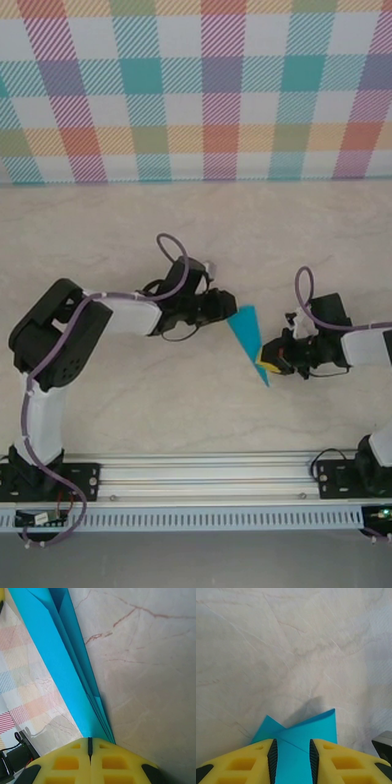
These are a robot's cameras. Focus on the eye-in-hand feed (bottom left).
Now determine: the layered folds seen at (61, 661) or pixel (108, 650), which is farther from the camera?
The layered folds seen at (61, 661).

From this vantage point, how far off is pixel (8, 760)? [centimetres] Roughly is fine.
43 centimetres.

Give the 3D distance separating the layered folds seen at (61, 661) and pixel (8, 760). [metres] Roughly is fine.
0.47 metres.

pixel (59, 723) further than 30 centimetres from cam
No.

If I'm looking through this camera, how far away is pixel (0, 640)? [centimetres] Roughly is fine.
21 centimetres.

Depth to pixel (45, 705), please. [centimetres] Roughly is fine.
16 centimetres.

